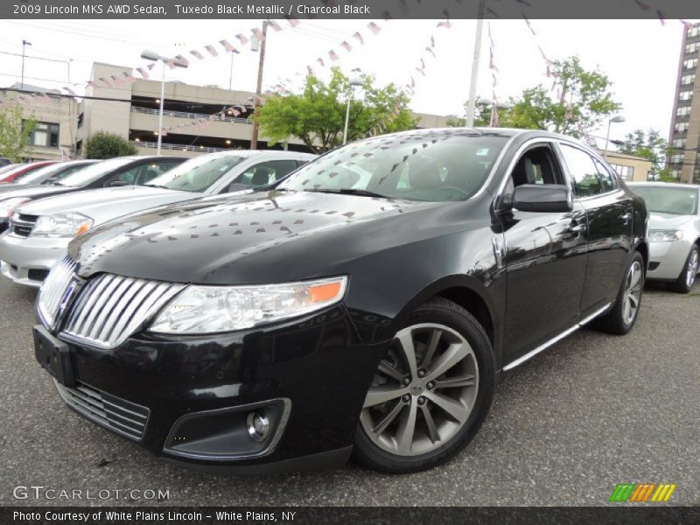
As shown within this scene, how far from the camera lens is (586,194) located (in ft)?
11.7

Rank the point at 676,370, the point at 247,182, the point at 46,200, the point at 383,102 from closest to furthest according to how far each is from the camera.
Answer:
the point at 676,370, the point at 46,200, the point at 247,182, the point at 383,102

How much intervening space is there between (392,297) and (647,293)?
19.7 feet

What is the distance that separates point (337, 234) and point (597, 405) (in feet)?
6.35

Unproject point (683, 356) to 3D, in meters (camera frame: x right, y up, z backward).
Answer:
(2.46, -0.69, -4.03)

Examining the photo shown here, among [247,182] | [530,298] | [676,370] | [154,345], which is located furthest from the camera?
[247,182]

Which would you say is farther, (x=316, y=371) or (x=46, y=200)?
(x=46, y=200)

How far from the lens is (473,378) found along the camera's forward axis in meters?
2.27

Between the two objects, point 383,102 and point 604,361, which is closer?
point 604,361

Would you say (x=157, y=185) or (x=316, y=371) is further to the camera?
(x=157, y=185)

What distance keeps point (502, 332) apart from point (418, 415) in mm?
611

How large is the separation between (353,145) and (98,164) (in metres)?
4.99

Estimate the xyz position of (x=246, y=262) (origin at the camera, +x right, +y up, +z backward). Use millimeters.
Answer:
(-344, -1, -1814)

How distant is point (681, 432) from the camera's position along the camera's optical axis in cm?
270

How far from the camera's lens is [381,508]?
193 cm

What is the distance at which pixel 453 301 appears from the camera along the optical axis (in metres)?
2.33

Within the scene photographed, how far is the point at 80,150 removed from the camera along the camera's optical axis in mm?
49438

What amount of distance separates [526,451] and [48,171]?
403 inches

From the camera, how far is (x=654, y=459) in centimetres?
240

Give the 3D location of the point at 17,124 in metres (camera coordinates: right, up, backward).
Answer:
(-22.46, 9.30, -36.94)

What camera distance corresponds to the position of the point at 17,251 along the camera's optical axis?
4.32m

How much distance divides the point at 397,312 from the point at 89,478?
4.29ft

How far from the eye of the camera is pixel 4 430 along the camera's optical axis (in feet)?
7.88
